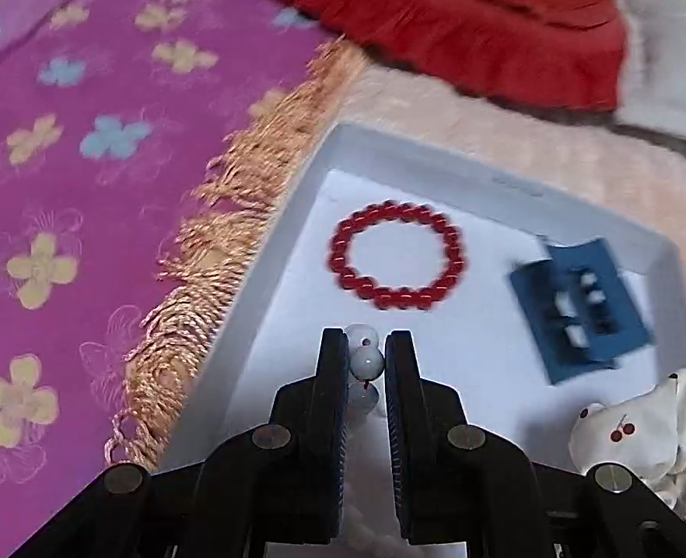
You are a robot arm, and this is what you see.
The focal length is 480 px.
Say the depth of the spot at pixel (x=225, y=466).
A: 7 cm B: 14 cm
A
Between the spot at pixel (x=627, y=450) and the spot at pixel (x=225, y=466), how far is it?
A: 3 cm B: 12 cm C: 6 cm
B
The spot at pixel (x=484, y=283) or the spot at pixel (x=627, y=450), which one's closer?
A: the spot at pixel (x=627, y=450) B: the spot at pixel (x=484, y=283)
A
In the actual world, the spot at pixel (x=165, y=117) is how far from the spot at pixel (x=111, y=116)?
3 cm
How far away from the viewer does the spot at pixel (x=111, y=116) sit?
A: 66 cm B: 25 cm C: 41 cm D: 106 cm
B
